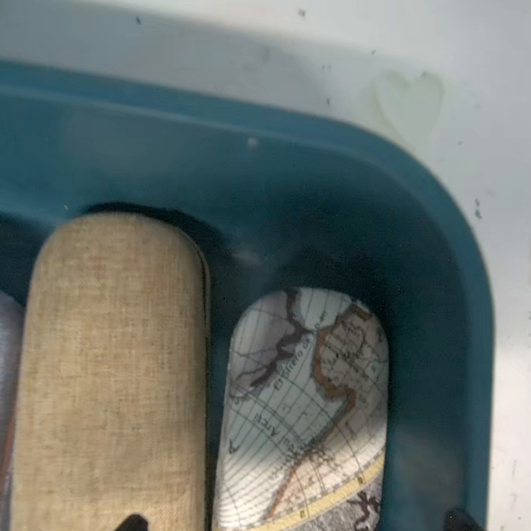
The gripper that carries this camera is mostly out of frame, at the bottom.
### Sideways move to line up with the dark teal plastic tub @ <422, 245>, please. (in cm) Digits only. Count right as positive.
4.2

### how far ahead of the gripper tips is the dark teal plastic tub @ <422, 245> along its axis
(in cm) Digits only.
4.9

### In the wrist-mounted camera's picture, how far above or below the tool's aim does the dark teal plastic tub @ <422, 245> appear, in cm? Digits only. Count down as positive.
-5.5

